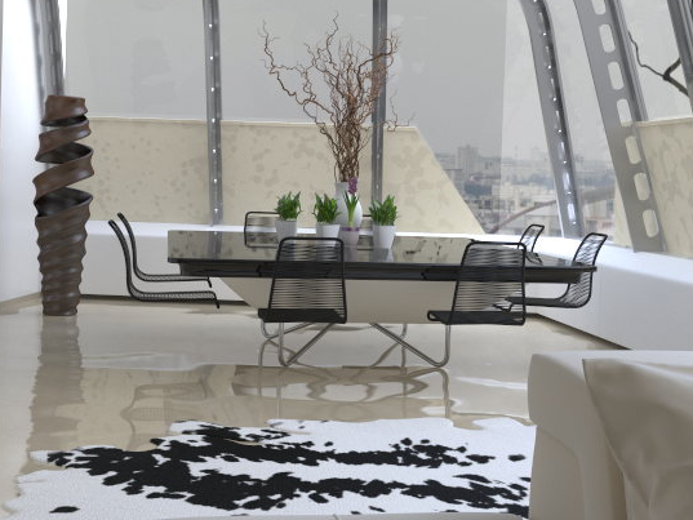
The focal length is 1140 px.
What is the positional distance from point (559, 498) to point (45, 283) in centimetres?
768

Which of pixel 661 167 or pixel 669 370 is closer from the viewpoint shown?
pixel 669 370

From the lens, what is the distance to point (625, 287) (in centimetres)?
841

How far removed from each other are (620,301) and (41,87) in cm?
568

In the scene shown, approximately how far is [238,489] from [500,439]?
4.98 ft

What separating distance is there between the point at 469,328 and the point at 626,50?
103 inches

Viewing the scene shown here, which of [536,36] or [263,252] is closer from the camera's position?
[263,252]

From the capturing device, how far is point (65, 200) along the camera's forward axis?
9.82m

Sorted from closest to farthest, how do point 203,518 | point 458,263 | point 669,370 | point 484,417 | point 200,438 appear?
point 669,370 < point 203,518 < point 200,438 < point 484,417 < point 458,263

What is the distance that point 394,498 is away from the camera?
441 cm

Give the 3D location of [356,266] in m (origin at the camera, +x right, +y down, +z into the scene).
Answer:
(0.06, 0.03, 6.42)

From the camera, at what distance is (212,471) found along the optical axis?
15.5 ft

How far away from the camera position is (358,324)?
9632mm

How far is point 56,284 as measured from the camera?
9.52 meters

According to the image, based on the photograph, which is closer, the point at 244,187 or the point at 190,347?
the point at 190,347

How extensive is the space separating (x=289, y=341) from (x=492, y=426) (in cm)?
304

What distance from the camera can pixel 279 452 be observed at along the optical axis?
16.7 feet

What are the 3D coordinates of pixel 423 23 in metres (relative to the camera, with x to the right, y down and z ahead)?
(0.71, -2.16, 10.35)

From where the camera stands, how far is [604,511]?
219cm

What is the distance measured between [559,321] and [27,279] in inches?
191

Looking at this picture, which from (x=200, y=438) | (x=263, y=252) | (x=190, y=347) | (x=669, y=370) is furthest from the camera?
(x=190, y=347)

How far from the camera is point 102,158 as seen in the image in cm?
1102

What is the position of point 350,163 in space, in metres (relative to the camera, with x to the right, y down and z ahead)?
(0.03, -0.68, 8.01)
